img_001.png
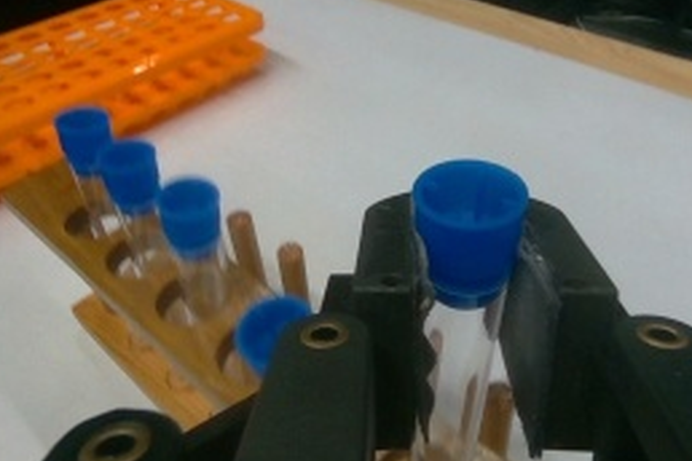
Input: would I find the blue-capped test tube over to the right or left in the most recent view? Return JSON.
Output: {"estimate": "left"}
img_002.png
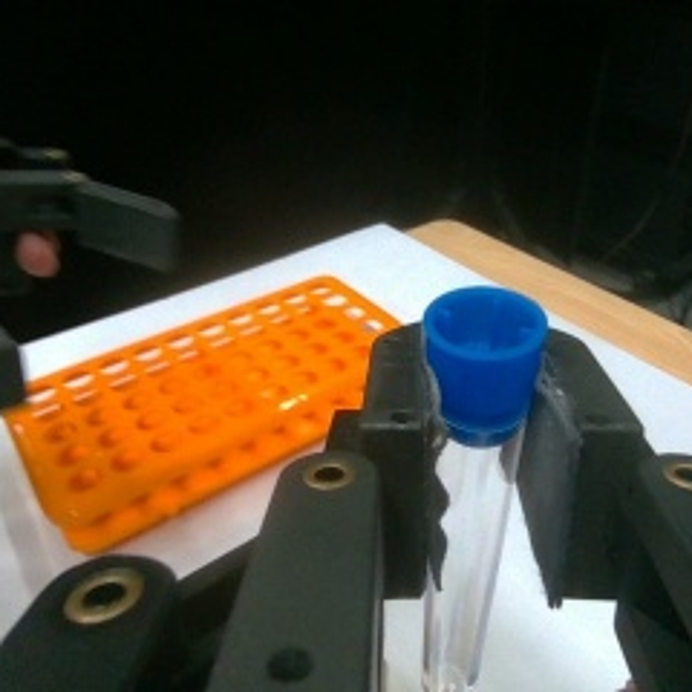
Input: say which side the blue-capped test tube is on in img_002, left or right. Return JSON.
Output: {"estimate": "right"}
